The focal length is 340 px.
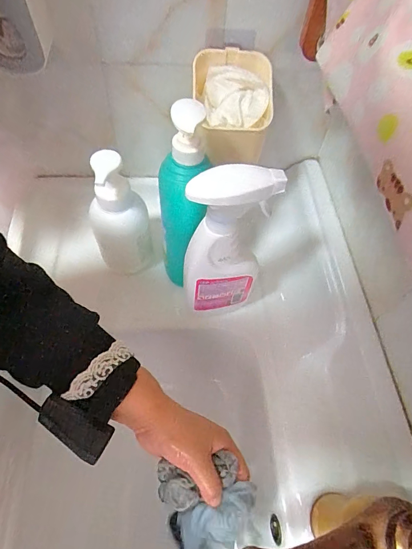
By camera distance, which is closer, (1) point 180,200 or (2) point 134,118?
(1) point 180,200

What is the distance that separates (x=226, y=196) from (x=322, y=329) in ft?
0.866

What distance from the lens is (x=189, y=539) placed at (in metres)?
0.377

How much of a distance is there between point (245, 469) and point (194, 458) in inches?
2.11

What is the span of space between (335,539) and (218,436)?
12.5 cm

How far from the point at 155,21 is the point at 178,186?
19.2 cm

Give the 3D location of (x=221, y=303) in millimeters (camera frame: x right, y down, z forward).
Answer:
(23, 43, 500)

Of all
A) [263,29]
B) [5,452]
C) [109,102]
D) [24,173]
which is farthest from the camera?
[24,173]

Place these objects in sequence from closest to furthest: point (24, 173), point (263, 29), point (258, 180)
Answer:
point (258, 180), point (263, 29), point (24, 173)

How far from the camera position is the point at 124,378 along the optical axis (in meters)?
0.341

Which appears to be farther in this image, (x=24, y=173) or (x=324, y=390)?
(x=24, y=173)

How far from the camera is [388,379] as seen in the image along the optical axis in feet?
1.402

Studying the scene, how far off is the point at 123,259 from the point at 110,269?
0.033 meters

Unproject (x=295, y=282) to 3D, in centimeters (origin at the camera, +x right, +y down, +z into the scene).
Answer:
(13.7, 1.3, 52.7)

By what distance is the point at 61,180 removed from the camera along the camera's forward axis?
1.891ft

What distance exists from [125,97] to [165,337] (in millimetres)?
360

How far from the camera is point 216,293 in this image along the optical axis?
468mm

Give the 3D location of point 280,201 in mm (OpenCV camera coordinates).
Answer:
(129, -128, 598)

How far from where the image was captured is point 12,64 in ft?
1.274

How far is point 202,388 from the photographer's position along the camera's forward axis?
515mm

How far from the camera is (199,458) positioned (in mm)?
326

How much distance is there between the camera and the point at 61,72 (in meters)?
0.465

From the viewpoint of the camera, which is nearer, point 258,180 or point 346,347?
point 258,180
